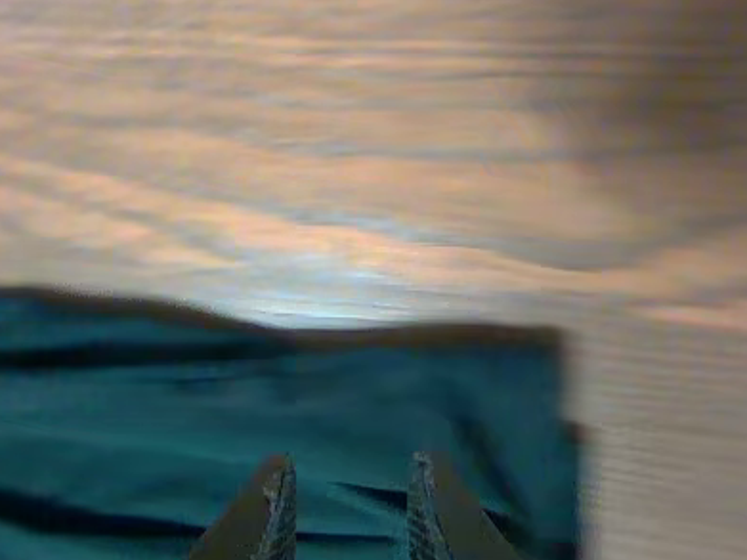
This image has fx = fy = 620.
Right or left: which way to slide the gripper toward the dark fabric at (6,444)?
(A) right
(B) left
Answer:
B
Quick check: fingertips to the dark fabric, along the approach axis, how far?
(A) 24.5 cm
(B) 13.8 cm
Answer:
B
